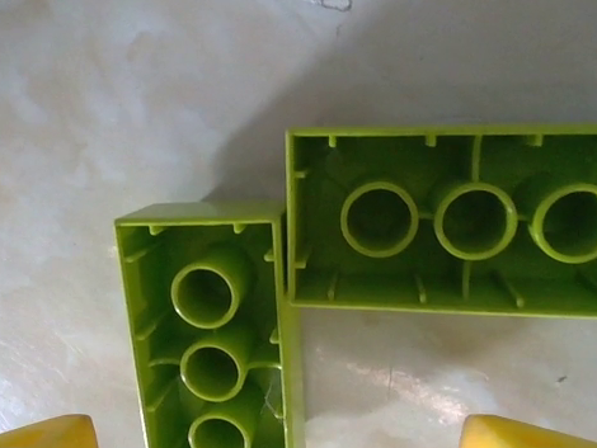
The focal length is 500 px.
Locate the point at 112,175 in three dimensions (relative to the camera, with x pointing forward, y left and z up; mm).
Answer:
(115, 43, 11)

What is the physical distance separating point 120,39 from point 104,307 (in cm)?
6.3

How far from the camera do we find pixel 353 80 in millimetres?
104

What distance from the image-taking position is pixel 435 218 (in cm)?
8.8

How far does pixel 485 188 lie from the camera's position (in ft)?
0.28

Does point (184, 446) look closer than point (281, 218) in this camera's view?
No

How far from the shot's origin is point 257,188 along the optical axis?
111 mm

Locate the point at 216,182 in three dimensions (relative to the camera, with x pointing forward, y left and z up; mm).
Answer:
(112, 18, 9)

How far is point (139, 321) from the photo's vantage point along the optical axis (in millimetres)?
98

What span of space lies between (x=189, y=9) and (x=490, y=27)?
6.0 centimetres

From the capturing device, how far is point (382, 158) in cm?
10.3

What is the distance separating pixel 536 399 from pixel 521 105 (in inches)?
2.55

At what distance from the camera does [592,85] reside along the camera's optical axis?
98 mm

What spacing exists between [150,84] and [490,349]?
0.10m

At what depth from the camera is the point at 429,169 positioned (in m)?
0.10

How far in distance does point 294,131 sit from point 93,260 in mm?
65

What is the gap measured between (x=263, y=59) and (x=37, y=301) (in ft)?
0.27

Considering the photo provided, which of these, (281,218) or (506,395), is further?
(506,395)

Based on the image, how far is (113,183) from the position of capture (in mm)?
115

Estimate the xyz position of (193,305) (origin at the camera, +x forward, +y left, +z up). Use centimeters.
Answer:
(9.8, 2.1, -1.6)
